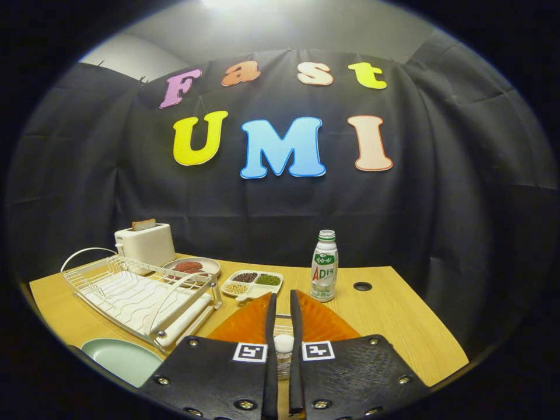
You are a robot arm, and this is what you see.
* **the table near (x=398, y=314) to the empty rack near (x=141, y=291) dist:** 64cm
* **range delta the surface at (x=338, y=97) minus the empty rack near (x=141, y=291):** 34cm
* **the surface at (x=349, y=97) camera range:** 69cm
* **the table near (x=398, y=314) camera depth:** 30cm
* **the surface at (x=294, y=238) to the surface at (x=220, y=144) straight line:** 57cm
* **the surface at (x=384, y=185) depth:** 69cm
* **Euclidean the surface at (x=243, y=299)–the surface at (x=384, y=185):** 69cm
